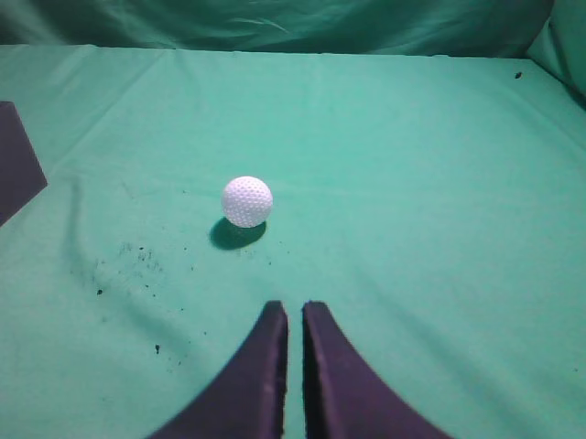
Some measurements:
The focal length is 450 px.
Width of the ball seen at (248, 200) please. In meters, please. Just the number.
0.037
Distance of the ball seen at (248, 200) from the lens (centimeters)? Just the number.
32.8
